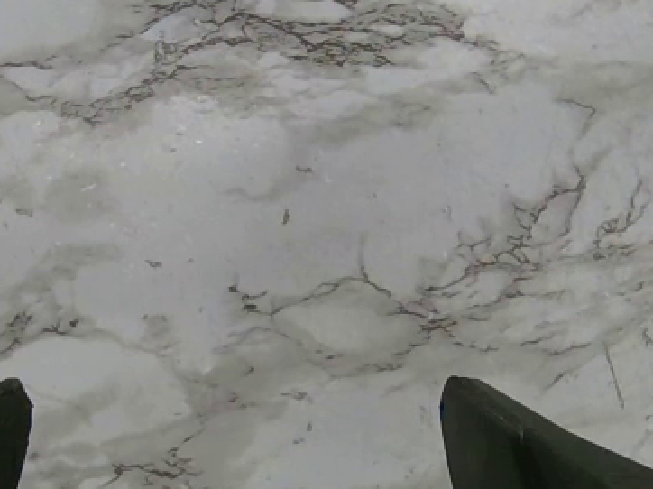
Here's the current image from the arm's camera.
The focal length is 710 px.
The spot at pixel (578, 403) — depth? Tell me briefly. Close to 308 mm.
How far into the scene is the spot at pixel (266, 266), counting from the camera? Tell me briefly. Depth: 284 mm.
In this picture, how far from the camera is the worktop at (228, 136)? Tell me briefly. Around 275 mm.
